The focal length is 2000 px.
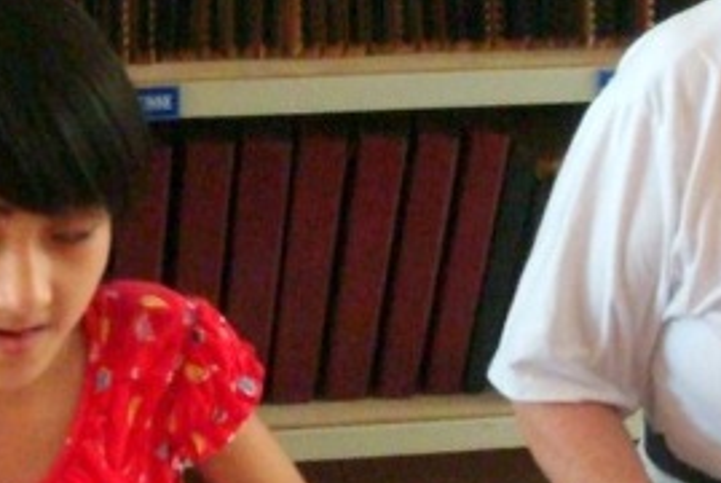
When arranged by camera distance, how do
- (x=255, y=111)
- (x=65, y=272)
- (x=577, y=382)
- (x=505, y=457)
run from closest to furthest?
(x=65, y=272) < (x=577, y=382) < (x=255, y=111) < (x=505, y=457)

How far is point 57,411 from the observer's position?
4.22 feet

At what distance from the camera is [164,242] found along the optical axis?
2230 millimetres

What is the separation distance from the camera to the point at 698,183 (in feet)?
4.74

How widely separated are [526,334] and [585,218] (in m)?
0.10

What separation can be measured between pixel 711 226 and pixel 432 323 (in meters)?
0.90

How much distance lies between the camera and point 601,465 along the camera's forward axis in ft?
4.76

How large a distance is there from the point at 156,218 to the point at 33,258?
1047 millimetres

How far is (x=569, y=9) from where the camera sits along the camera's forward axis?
2169 mm

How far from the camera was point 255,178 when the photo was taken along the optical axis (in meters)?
2.20

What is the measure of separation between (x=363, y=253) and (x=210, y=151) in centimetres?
21

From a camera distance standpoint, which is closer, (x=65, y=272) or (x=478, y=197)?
(x=65, y=272)

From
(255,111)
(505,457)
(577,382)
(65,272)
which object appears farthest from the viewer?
(505,457)

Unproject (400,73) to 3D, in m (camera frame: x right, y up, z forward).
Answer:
(0.04, 0.18, 2.13)

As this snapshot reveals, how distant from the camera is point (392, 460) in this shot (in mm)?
2689

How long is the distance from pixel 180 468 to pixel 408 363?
1.01 m

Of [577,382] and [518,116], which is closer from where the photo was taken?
[577,382]

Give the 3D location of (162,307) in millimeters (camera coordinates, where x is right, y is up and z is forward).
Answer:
(-131, -44, 1328)

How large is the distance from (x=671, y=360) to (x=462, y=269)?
79cm

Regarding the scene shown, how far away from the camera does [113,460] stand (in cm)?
129

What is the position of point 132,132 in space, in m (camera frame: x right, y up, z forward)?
(-0.14, 0.07, 1.21)

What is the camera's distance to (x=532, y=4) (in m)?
2.16

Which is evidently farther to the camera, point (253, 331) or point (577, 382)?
point (253, 331)
